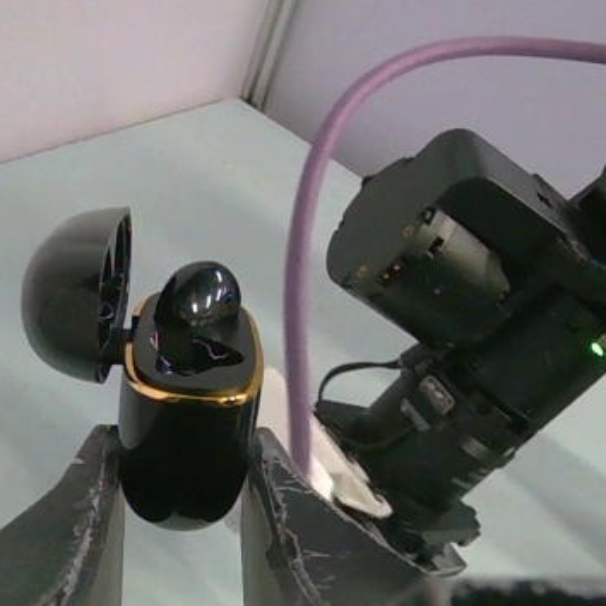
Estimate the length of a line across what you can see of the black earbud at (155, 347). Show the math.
Real size: about 5.3 cm
Endpoints: (76, 218), (241, 488)
Apparent size = sqrt((241 - 76)^2 + (488 - 218)^2) = 316 px
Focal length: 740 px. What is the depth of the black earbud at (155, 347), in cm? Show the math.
Distance = focal length * real size / apparent size = 740 * 5.3 / 316 = 12.4 cm
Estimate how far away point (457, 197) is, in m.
0.25
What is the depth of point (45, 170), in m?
0.72
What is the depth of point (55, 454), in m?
0.49
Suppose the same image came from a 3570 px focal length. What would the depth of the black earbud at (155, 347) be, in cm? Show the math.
Distance = focal length * real size / apparent size = 3570 * 5.3 / 316 = 59.9 cm
